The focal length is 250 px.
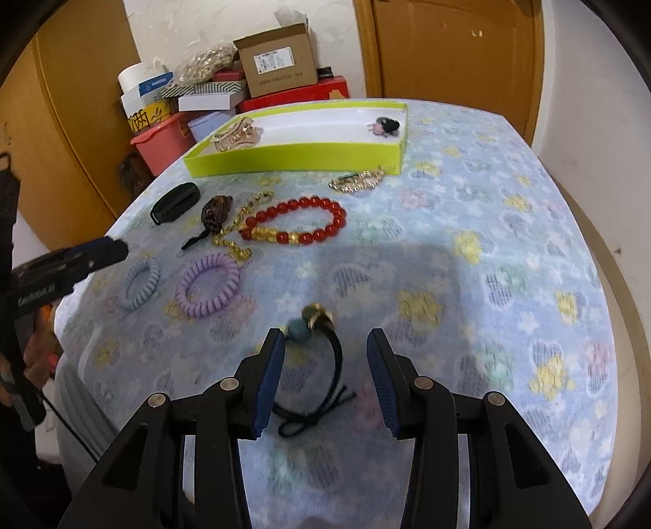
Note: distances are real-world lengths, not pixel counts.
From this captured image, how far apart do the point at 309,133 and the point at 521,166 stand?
285 mm

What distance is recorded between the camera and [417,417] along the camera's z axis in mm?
64

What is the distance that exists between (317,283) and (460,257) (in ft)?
0.319

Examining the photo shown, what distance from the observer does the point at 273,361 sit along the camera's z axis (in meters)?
0.092

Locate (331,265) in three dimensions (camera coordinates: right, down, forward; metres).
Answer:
(0.005, -0.005, 0.164)

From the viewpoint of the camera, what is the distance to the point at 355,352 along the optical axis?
0.127m

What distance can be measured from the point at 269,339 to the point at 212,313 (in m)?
0.075

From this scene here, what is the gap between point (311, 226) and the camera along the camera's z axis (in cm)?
19.1

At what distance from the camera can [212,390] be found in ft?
0.230

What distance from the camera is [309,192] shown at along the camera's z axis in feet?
0.719

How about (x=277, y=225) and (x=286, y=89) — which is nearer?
(x=277, y=225)

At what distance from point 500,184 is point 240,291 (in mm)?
254

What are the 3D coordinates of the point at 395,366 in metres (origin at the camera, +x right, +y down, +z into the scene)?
(0.026, 0.034, 0.084)

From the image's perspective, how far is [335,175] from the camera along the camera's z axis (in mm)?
233

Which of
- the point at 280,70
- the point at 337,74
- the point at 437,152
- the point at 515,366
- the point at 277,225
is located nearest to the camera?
the point at 515,366

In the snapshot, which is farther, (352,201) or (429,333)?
(352,201)

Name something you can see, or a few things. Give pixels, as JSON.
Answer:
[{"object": "black hair tie", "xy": [325, 366]}]

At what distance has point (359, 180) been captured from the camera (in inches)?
8.59
